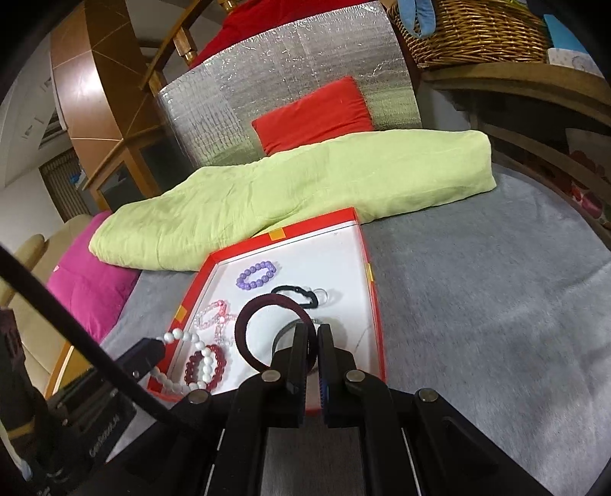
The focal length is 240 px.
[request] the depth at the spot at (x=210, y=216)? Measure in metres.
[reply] Maybe 0.393 m.
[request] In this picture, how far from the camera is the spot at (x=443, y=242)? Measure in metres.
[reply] 0.262 m, roughly.
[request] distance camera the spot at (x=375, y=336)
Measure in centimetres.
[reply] It's roughly 20.1 cm from the lens.
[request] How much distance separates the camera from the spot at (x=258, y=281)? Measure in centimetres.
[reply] Close to 30.7 cm.
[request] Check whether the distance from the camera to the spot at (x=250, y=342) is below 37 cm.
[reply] Yes
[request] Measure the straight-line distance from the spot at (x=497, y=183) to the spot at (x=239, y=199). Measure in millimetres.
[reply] About 474 mm, straight-line.
